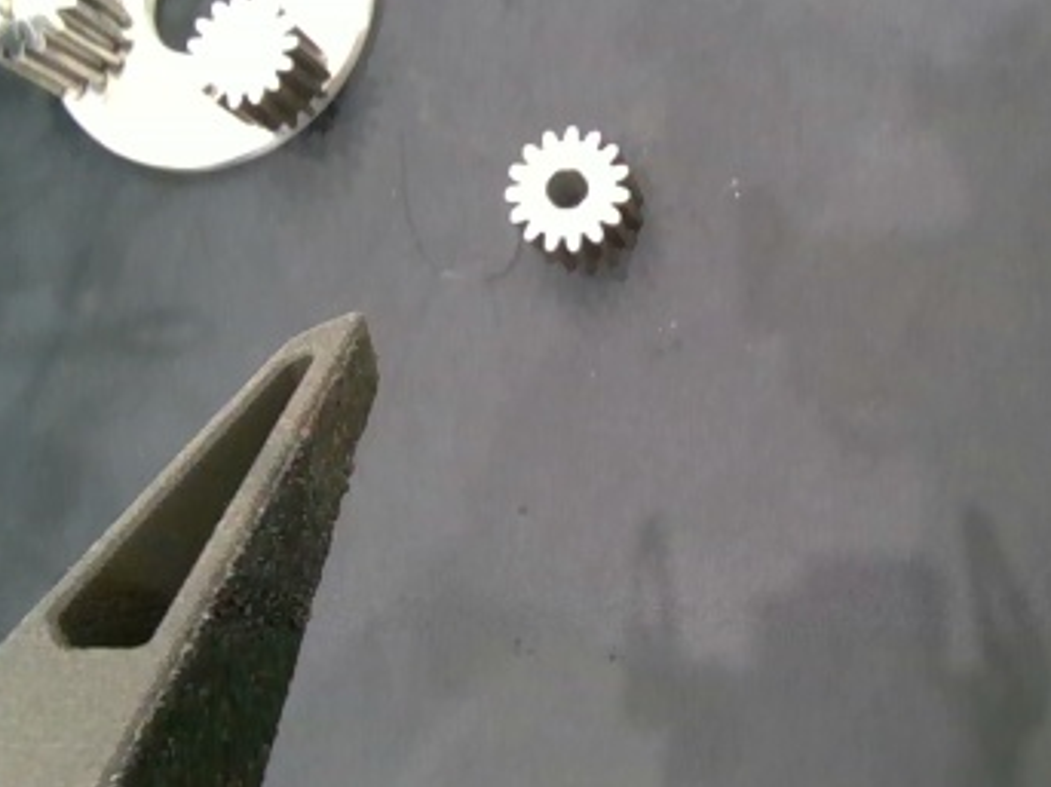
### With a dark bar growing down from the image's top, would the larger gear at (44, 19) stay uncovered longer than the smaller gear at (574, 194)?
no

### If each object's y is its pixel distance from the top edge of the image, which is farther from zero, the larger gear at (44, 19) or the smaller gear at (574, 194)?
the smaller gear

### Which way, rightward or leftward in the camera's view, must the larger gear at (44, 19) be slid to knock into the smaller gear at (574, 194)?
rightward

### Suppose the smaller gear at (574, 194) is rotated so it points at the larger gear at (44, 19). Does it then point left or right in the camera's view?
left

